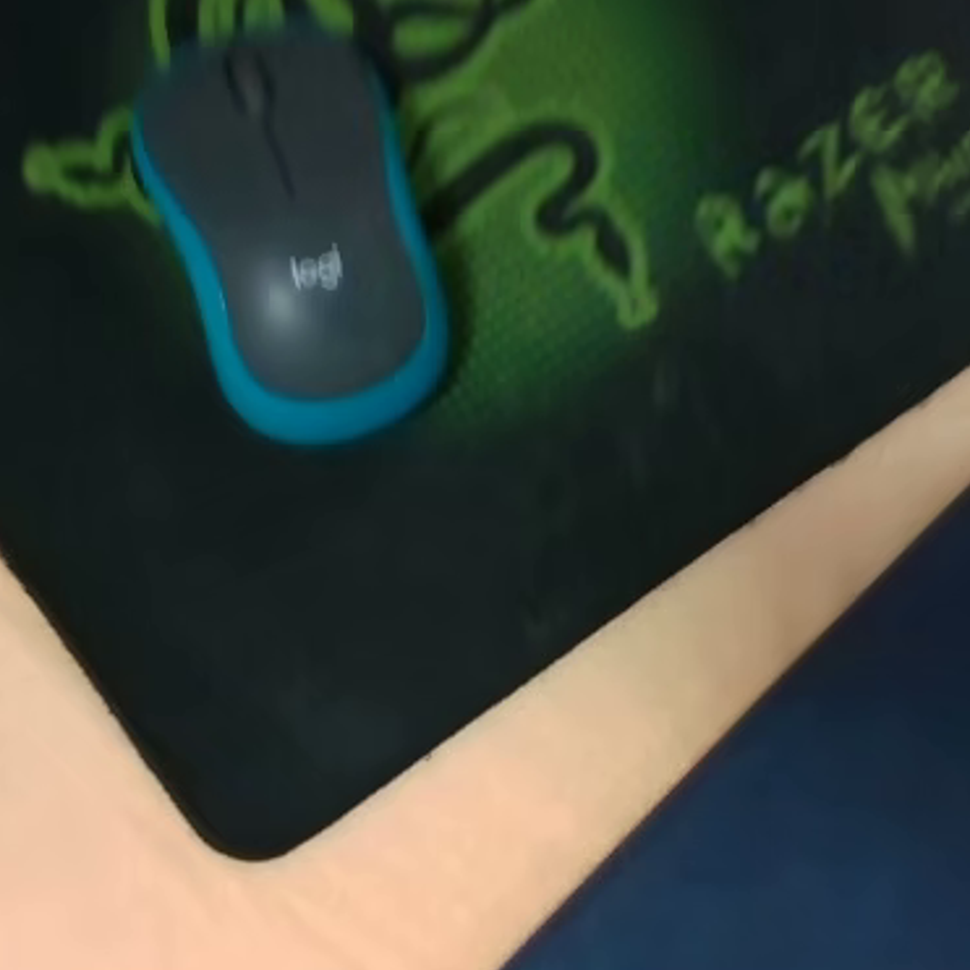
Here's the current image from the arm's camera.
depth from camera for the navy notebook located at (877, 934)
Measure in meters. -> It's 0.372 meters away.
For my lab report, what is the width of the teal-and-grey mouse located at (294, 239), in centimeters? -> Maybe 5.2 centimeters.
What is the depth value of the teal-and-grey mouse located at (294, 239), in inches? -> Estimated at 13.5 inches.
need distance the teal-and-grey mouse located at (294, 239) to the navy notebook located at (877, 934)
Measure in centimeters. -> Just about 20.8 centimeters.
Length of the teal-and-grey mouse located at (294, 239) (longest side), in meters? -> Roughly 0.091 meters at its longest.
